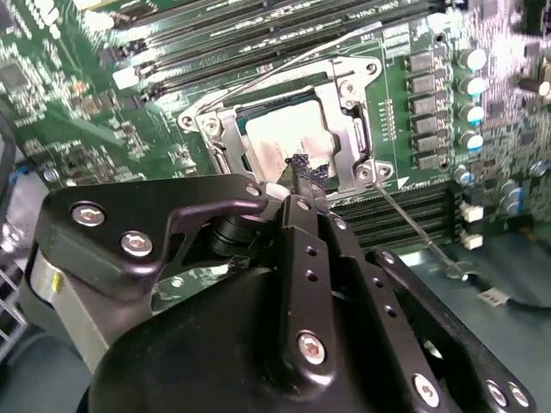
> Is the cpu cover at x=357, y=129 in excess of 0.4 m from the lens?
Nope.
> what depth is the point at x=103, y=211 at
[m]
Depth: 0.074 m.
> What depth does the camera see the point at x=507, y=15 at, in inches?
It's about 5.9 in away.
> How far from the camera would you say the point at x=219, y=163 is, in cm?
I'd say 18.3 cm.
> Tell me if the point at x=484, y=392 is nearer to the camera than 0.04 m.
Nope.
